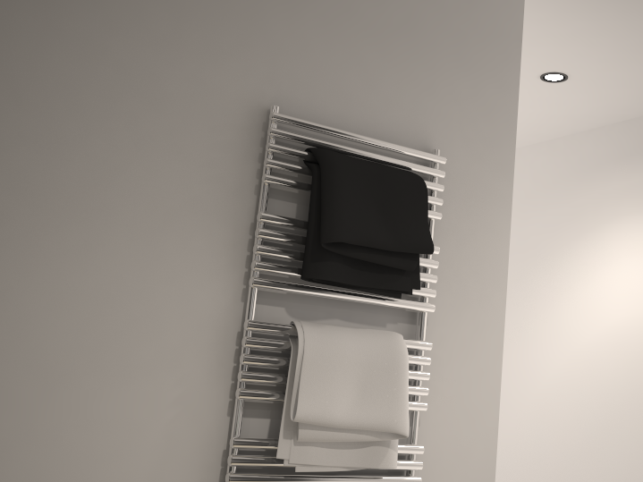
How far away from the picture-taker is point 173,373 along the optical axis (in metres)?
1.60

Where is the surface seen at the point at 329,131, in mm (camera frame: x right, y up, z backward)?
(18, 244, -1768)

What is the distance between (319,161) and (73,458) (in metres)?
0.76

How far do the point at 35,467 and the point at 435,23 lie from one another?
53.6 inches

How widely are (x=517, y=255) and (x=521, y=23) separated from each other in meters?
1.95

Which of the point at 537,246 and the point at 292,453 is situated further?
the point at 537,246

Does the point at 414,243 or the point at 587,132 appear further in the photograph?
the point at 587,132

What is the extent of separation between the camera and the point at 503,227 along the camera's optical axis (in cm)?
205

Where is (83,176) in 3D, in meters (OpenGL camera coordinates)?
(-0.46, 0.12, -1.54)

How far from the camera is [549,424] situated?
11.7ft

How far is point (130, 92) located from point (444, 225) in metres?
0.82

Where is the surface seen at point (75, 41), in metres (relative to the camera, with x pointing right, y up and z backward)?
(-0.48, 0.39, -1.56)

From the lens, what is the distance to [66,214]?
152 centimetres

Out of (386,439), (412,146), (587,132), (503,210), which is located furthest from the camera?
(587,132)

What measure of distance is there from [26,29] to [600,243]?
2681mm

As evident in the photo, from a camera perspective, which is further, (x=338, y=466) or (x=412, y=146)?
(x=412, y=146)

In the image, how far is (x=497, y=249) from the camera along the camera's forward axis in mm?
2036

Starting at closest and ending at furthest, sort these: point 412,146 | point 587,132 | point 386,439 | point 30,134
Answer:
point 30,134 < point 386,439 < point 412,146 < point 587,132

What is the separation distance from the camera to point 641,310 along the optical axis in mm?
3219

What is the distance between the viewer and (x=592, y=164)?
3.57m

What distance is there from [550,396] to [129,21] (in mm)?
2698

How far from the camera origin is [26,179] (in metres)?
1.49

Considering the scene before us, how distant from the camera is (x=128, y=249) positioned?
1.57m
